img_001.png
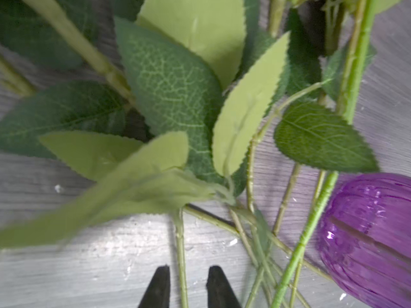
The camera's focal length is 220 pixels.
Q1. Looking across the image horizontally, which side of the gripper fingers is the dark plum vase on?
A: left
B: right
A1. B: right

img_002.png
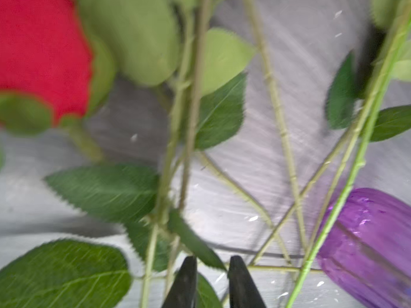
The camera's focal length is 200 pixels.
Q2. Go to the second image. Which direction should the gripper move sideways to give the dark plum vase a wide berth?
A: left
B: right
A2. A: left

